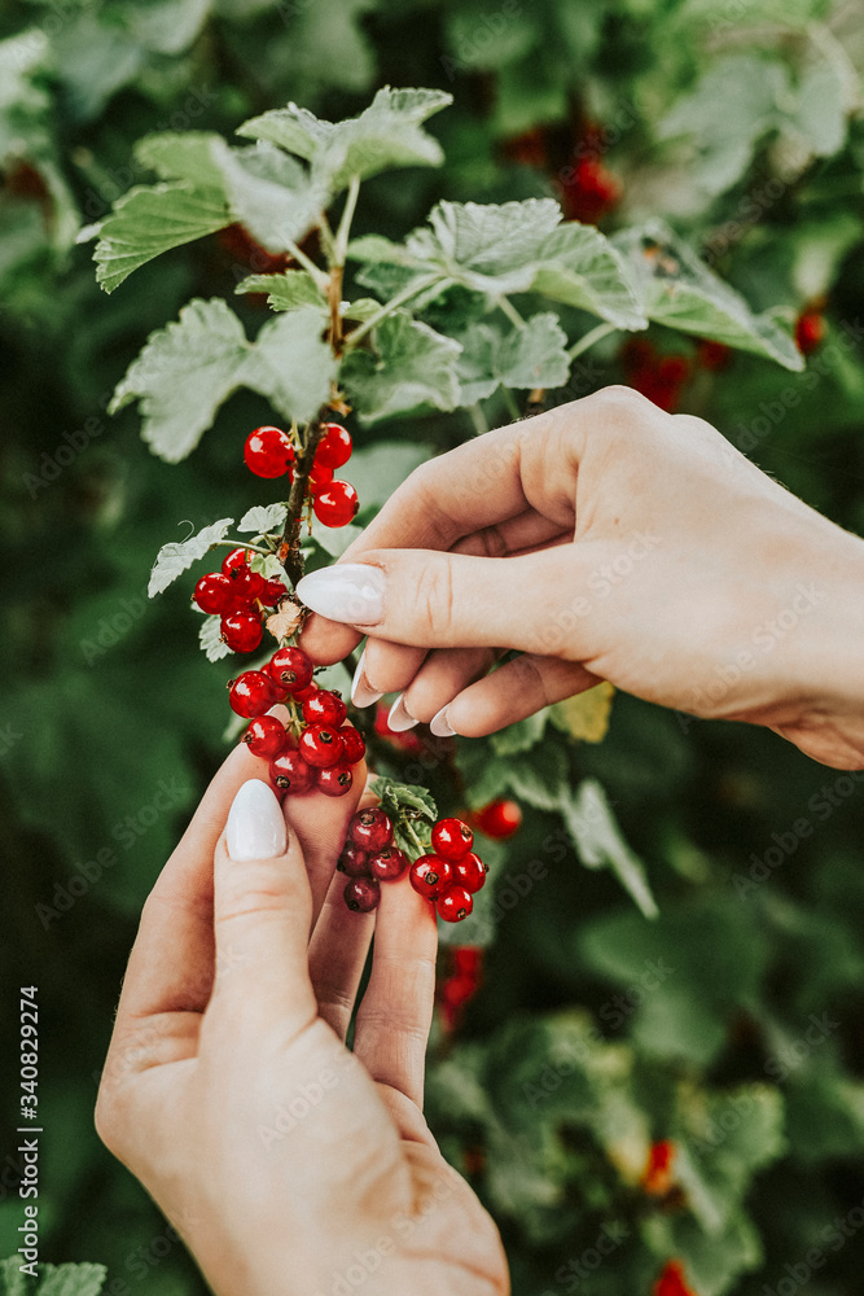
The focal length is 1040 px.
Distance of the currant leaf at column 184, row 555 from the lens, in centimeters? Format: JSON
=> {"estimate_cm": 20.1}
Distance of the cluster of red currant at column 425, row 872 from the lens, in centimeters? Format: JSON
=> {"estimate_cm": 24.0}
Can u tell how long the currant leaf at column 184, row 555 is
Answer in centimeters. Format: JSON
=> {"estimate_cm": 2.2}
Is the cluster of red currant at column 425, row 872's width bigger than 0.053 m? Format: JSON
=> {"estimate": false}
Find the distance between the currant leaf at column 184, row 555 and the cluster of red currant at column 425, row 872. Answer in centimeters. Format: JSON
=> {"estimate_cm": 9.2}
